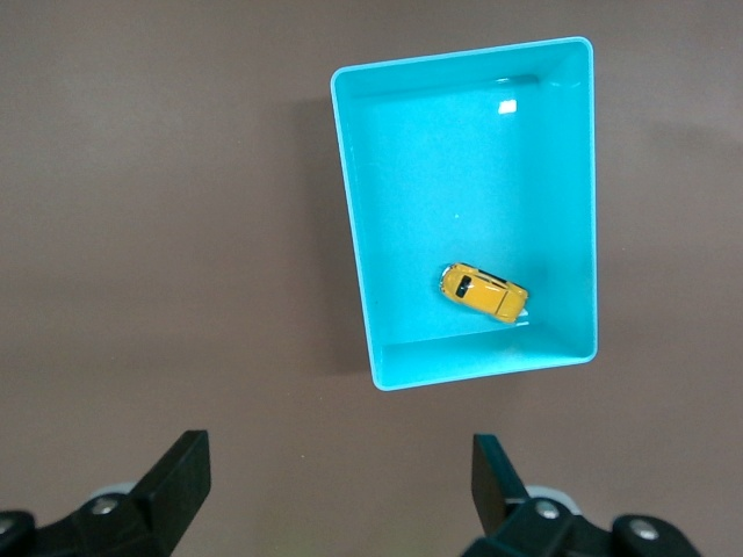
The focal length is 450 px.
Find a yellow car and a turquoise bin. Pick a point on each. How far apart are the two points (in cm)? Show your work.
Yellow car: pixel (470, 287), depth ≈ 52.3 cm
Turquoise bin: pixel (468, 159), depth ≈ 52.1 cm
Difference in the image plane ≈ 14.8 cm
Depth difference = 52.3 − 52.1 = 0.2 cm
Distance = √(difference in the image plane² + depth difference²) = √(14.8² + 0.2²) = 14.8 cm
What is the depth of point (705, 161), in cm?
53.2
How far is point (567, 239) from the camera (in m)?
0.476
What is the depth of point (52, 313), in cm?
54.4
